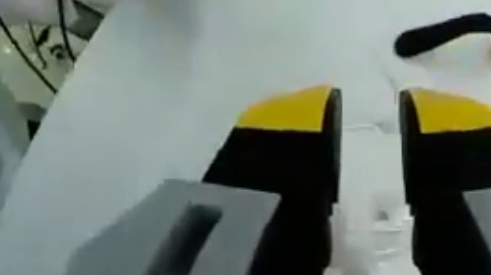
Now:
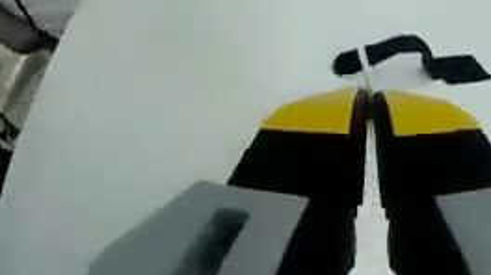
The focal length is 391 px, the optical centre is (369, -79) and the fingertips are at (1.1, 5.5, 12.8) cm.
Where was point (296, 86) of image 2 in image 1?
[353, 68]
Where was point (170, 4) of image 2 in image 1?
out of view
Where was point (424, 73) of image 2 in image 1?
out of view
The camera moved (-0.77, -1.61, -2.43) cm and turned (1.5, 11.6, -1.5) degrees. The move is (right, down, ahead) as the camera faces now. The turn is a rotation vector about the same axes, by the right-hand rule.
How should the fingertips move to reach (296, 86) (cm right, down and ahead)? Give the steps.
Same point in image 1: (353, 68)
Lens distortion: too large to triangulate
Estimated depth ≈ 23.8 cm
Right of the camera ≈ -4.8 cm
Down from the camera ≈ 10.9 cm
From the fingertips = (right, down, depth) - fingertips = (-4.8, 10.9, 23.8) - (1.1, 5.5, 12.8) = (-5.9, 5.4, 11.0) cm
Would closing now pinch that exact spot? no
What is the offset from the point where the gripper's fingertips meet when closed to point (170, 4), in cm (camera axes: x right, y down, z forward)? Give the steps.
Same point in image 1: out of view, so can't triangulate
Estimated depth ≈ 28.6 cm
Right of the camera ≈ -16.4 cm
Down from the camera ≈ 6.8 cm
From the fingertips = (right, down, depth) - fingertips = (-16.4, 6.8, 28.6) - (1.1, 5.5, 12.8) = (-17.5, 1.3, 15.8) cm
Would closing now pinch that exact spot? no
